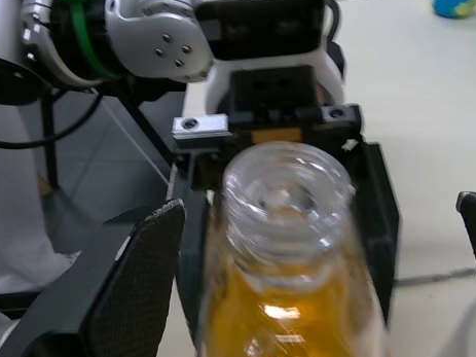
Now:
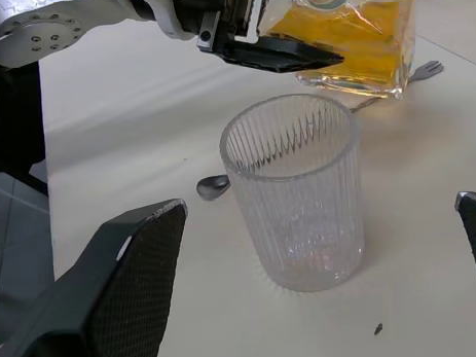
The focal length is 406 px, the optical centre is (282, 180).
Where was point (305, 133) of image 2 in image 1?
out of view
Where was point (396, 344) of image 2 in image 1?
out of view
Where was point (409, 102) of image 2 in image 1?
out of view
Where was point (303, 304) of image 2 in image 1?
out of view
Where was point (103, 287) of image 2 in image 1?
on the gripper
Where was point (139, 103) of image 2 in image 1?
hidden
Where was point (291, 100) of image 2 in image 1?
out of view
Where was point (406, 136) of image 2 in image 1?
out of view
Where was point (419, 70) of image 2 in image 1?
out of view
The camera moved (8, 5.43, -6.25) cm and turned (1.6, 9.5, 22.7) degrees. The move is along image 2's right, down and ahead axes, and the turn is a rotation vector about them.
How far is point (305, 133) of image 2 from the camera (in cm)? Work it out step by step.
In image 1: out of view, so can't triangulate
Depth by eye: about 22.5 cm
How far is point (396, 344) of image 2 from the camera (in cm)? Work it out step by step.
In image 1: out of view, so can't triangulate
Depth by eye: about 20.5 cm
